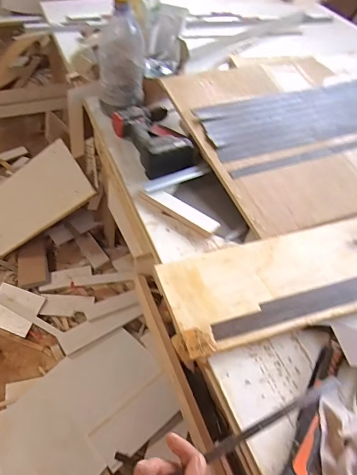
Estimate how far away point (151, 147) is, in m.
0.849
